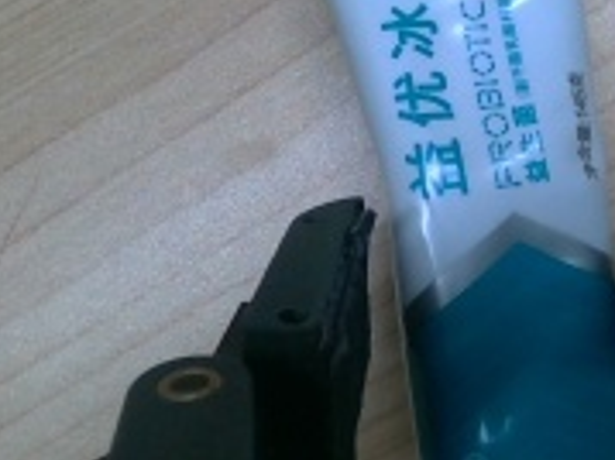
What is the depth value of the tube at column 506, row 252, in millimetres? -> ~85 mm
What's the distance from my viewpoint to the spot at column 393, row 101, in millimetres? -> ~88 mm
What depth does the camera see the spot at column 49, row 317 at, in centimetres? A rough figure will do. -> ~14 cm
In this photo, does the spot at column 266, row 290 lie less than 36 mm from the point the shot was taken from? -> no
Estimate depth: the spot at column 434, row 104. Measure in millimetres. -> ~87 mm
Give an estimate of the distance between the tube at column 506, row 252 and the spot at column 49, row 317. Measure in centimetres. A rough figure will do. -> ~8 cm
